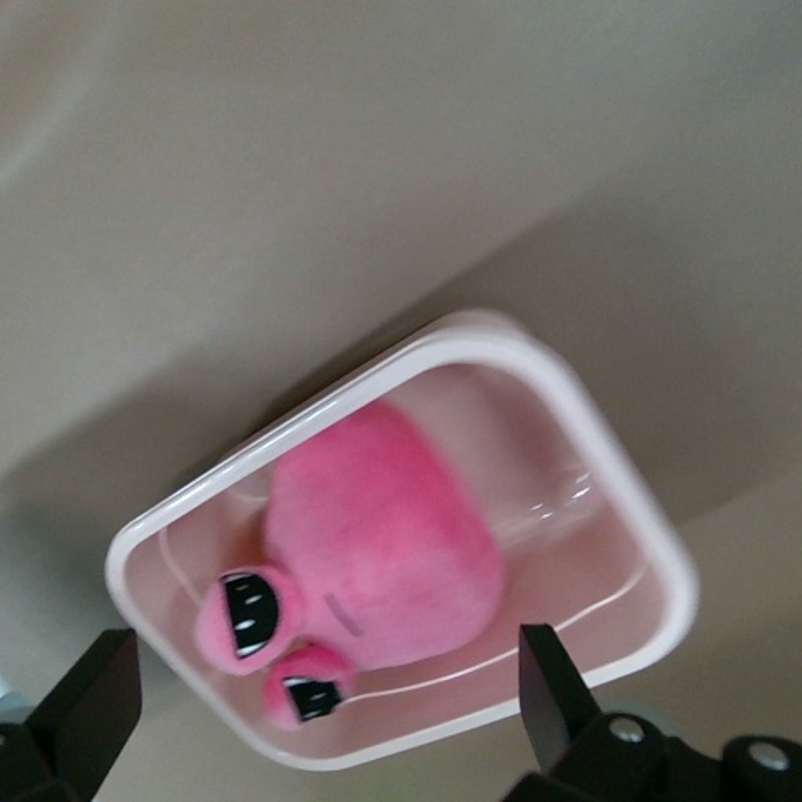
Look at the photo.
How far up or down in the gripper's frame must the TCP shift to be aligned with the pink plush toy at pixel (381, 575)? Down 2.6 inches.
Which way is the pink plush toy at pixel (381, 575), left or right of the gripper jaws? Right.
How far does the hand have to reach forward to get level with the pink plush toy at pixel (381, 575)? 8.3 inches.
